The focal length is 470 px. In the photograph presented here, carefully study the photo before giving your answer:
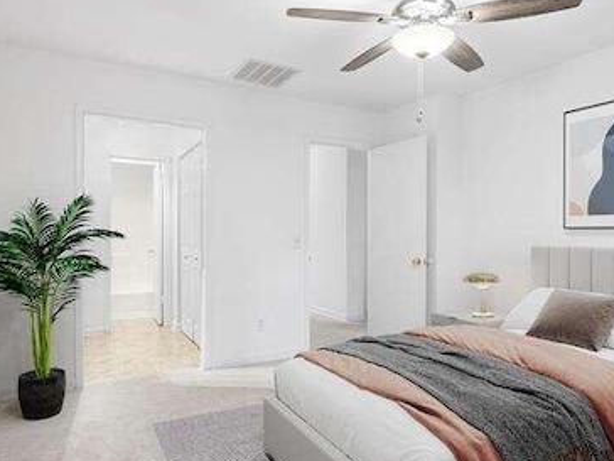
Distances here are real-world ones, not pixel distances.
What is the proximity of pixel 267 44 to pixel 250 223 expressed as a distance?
173 centimetres

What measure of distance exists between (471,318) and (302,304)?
5.63 ft

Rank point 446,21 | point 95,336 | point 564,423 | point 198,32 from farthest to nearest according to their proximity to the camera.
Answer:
point 95,336 > point 198,32 > point 446,21 > point 564,423

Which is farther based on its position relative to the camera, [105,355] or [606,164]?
[105,355]

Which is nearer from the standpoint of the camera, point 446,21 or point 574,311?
point 446,21

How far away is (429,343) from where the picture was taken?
277 cm

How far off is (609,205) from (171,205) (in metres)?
4.89

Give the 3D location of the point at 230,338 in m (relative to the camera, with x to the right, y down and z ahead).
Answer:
(-0.72, 1.02, 4.50)

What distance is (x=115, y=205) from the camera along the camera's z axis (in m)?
7.23

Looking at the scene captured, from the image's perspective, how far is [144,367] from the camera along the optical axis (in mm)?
4554

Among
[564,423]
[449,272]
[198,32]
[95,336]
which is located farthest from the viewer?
[95,336]

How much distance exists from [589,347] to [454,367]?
109cm

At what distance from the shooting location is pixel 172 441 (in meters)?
2.96

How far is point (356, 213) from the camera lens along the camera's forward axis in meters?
6.70

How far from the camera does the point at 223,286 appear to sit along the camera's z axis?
4.48 m

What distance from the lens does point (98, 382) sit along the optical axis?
410 centimetres

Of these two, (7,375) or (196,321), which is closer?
(7,375)

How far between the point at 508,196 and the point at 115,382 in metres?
3.82

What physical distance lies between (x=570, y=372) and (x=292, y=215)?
3.11 metres

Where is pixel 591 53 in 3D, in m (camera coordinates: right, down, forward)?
(2.18, -1.35, 3.57)

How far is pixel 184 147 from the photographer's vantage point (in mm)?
5591

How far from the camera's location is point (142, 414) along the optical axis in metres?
3.40

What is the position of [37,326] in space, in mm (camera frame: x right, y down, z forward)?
(-1882, 674, 3361)
